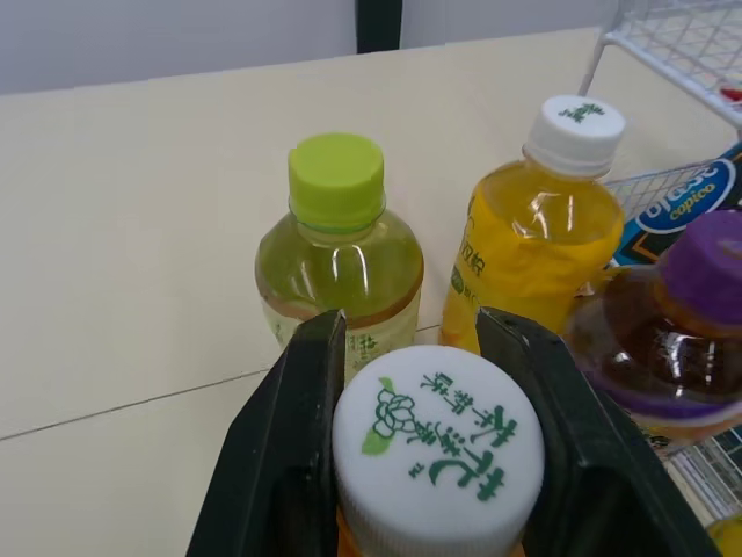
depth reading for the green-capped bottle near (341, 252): 14.9 centimeters
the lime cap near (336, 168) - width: 2.8 centimeters
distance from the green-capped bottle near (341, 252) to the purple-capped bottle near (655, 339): 9.7 centimeters
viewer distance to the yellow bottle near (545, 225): 16.8 centimeters
